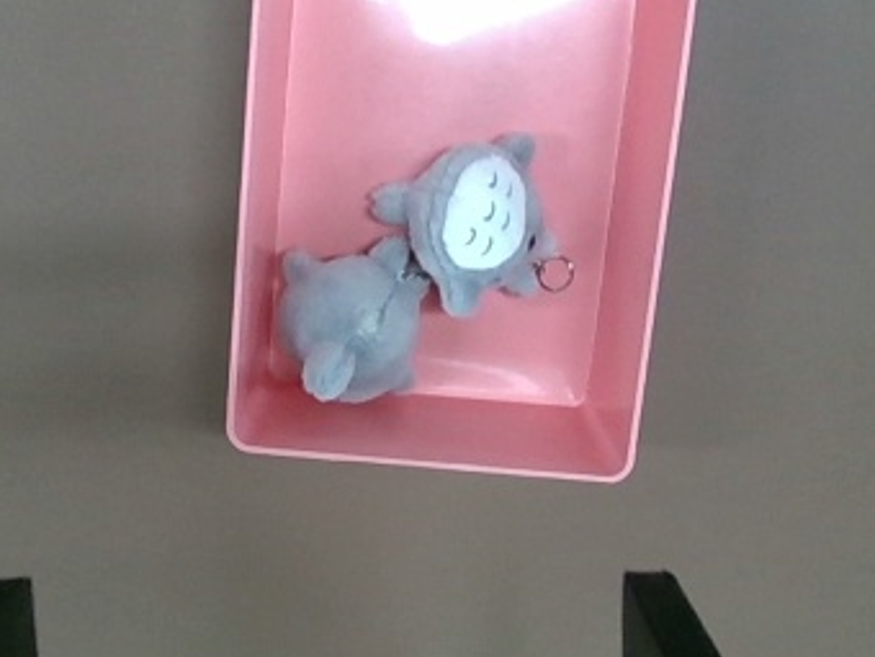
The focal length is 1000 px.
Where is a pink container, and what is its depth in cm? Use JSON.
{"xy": [420, 29], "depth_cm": 64.2}
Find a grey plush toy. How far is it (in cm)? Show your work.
Location: (472, 217)
Edge pixels: (445, 153), (492, 287)
Size in pixels = sqrt((492 - 445)^2 + (287 - 153)^2) = 142 px
Real size ≈ 8.6 cm
Distance = focal length * real size / size in pixels = 1000 * 8.6 / 142 = 60.6 cm
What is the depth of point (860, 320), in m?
0.671
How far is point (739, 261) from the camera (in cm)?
66.5
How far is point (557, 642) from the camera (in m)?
0.717
